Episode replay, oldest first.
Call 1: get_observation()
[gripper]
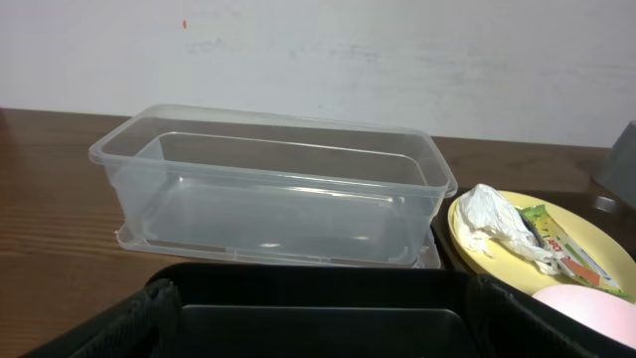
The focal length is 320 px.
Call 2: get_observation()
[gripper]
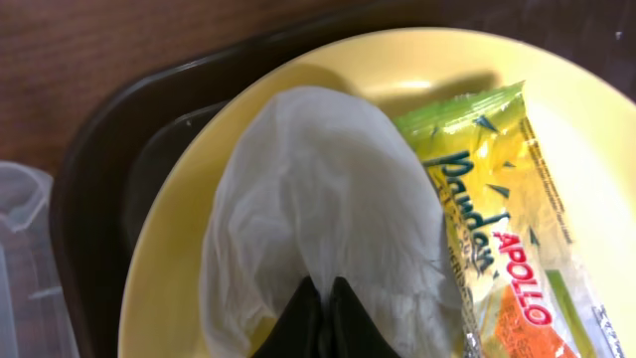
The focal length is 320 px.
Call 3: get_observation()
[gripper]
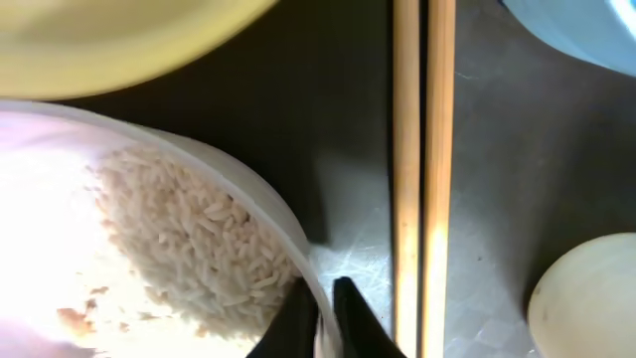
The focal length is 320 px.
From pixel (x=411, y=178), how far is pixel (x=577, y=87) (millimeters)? 57
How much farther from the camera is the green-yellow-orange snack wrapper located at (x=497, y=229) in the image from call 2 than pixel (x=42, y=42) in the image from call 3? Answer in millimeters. 22
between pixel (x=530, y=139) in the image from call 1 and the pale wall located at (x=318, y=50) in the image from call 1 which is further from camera pixel (x=530, y=139) in the image from call 1
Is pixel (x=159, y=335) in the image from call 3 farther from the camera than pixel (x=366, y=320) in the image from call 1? no
